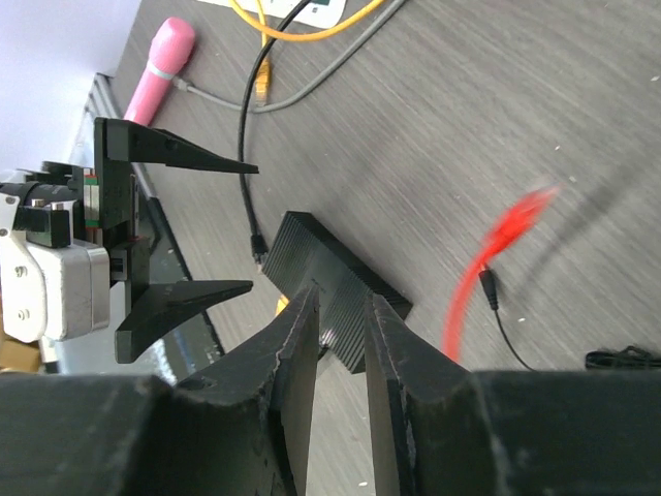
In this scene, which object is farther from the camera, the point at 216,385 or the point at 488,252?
the point at 488,252

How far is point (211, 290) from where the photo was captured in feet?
1.090

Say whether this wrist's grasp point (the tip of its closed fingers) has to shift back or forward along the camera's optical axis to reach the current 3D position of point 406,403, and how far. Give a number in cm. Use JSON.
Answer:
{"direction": "back", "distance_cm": 9.1}

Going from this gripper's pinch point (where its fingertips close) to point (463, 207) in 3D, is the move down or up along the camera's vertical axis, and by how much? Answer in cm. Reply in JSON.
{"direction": "up", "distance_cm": 4.6}

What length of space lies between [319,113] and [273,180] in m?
0.087

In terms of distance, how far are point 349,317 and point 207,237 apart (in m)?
0.267

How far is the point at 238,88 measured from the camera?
50.7cm

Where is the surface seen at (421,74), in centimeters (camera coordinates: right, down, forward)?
(6.9, -13.1, 33.6)

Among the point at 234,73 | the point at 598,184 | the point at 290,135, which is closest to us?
the point at 598,184

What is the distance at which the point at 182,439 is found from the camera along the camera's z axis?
4.4cm

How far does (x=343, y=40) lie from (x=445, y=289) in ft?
0.782

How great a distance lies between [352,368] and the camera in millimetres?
339

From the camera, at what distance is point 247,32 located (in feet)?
1.633

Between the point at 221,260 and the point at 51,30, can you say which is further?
the point at 51,30

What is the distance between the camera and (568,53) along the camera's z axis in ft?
0.860

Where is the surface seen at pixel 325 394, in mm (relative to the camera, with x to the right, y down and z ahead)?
(-4, 130, 396)

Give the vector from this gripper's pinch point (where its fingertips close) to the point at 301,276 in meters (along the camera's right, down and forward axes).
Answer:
(-0.027, 0.007, 0.233)

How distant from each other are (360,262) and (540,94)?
17.6 centimetres

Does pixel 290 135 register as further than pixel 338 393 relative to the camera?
Yes

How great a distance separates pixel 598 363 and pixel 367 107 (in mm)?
253

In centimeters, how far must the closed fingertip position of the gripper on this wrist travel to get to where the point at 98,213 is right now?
16.5

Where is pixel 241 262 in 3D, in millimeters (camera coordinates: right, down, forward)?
(-97, 16, 492)

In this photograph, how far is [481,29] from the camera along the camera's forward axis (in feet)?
0.993

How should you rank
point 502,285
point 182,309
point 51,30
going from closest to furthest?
point 502,285 → point 182,309 → point 51,30

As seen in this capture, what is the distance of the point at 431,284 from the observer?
0.324 m

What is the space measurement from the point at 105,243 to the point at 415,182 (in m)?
0.217

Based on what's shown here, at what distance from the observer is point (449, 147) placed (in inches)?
12.47
